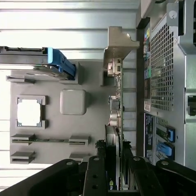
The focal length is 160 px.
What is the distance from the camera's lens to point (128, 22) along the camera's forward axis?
31.7cm

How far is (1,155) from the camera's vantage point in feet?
1.103

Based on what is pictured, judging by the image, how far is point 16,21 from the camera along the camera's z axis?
331 millimetres

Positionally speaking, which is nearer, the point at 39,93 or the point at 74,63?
the point at 74,63

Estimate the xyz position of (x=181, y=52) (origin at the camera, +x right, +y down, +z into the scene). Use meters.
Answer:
(0.084, -0.046, 0.158)

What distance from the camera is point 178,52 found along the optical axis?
0.166 meters

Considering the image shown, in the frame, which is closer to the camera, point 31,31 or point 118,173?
point 118,173

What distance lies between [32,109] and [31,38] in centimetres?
14.4

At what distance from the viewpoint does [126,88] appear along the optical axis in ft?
1.054

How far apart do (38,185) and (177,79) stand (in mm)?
157

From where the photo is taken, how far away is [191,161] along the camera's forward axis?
6.02 inches

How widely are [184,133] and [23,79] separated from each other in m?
0.258

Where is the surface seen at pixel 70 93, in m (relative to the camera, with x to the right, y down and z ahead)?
(-0.030, -0.005, 0.180)

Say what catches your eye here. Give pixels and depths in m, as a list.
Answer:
- gpu (115, 68): 0.142 m

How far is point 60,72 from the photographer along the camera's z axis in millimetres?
201

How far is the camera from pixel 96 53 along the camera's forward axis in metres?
0.324

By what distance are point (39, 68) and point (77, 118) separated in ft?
0.535

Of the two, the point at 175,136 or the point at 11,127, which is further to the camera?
the point at 11,127
